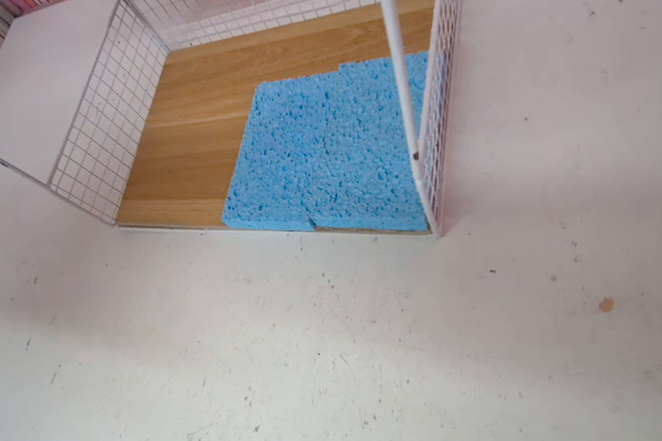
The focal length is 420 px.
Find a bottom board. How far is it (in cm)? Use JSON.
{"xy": [188, 150], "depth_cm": 39.1}
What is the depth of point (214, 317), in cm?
33.1
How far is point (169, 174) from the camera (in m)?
0.391
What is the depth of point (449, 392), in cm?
24.3
